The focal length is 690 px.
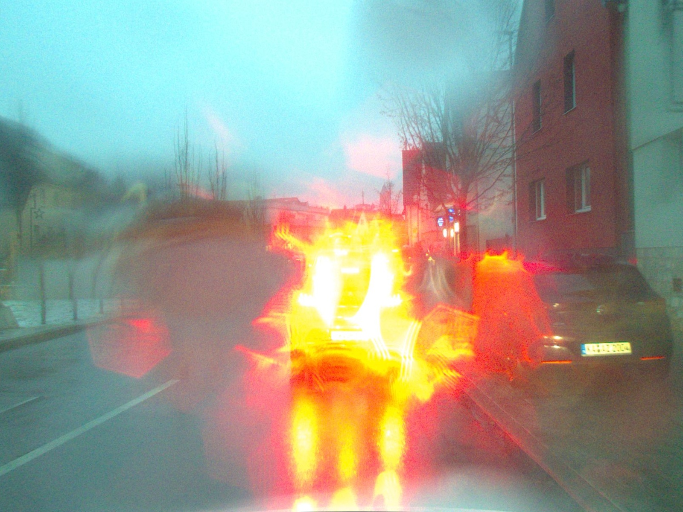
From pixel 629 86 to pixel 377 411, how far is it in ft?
16.8

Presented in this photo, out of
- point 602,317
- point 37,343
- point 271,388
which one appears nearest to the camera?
point 602,317

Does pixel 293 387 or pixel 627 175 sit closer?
pixel 293 387

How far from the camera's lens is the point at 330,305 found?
9455mm

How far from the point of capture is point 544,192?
2094 centimetres

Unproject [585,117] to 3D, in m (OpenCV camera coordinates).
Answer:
(5.95, -3.21, 16.65)

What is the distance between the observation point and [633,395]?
23.6 ft

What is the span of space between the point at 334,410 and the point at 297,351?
35.4 inches

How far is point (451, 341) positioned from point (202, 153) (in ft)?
64.6

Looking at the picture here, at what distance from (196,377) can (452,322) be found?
6445 mm

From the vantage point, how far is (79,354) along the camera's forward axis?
10962 millimetres

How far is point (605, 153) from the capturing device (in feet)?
50.9

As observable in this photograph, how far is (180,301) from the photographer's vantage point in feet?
70.8

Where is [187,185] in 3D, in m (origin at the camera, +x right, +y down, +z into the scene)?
(-6.55, -2.84, 29.43)

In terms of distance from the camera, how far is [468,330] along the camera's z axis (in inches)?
514

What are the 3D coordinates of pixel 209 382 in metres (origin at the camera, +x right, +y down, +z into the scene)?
(-1.63, 1.49, 8.56)

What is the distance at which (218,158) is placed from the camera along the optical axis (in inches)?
1412

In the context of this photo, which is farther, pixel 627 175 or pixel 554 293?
pixel 627 175

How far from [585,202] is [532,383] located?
11106mm

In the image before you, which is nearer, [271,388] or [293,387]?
[271,388]

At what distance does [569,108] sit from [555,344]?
1240cm

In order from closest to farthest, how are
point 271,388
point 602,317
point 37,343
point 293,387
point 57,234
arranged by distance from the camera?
point 602,317 → point 271,388 → point 293,387 → point 37,343 → point 57,234

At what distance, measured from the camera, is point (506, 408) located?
7.08 m
